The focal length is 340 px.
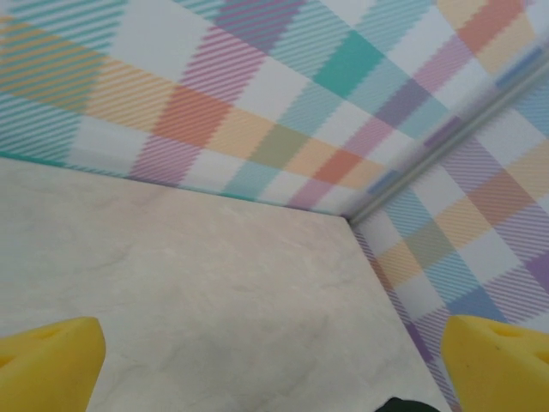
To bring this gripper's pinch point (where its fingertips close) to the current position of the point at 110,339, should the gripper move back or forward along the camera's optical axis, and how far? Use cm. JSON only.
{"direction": "forward", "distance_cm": 25.8}

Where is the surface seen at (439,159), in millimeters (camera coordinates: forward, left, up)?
(779, -395, 111)

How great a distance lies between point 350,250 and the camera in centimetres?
79.1

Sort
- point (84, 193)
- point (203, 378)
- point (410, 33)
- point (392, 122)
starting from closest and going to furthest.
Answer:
point (203, 378) < point (84, 193) < point (410, 33) < point (392, 122)

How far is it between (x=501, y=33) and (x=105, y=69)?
62.4 cm

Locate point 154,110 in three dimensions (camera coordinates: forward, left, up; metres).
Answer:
(0.450, 0.154, 0.130)

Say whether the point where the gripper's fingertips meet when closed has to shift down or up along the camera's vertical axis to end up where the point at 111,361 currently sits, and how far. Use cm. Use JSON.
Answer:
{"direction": "down", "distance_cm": 12.2}

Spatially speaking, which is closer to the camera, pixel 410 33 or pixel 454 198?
pixel 410 33

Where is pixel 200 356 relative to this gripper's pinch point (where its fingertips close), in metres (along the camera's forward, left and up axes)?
(0.306, 0.083, -0.143)

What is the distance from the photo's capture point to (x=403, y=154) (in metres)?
0.775

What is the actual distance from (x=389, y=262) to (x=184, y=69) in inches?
26.40

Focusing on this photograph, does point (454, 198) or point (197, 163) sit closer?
point (197, 163)

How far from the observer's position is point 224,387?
0.393 meters

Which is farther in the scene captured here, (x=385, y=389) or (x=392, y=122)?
(x=392, y=122)

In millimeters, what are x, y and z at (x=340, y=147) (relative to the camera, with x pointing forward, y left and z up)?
(664, -140, 118)

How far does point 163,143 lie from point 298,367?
0.381 metres

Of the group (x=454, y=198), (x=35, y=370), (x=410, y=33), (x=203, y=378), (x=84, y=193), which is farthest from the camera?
(x=454, y=198)

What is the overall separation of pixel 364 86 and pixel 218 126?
0.817 feet

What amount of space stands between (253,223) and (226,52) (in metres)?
0.305

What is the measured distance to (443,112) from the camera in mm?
690

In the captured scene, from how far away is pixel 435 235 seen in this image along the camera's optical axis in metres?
0.776

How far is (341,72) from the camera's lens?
1.683ft

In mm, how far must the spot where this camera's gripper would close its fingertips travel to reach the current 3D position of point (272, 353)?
410

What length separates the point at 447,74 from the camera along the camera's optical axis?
1.966 ft

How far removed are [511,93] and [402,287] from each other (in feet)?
1.567

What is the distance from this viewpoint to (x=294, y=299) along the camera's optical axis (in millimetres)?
563

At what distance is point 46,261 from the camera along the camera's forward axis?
36.0cm
